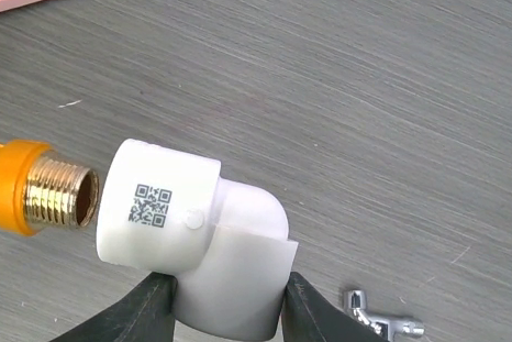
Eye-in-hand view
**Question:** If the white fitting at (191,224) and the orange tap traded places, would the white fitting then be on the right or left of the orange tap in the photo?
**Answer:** left

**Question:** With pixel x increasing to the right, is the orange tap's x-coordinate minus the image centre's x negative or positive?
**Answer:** negative

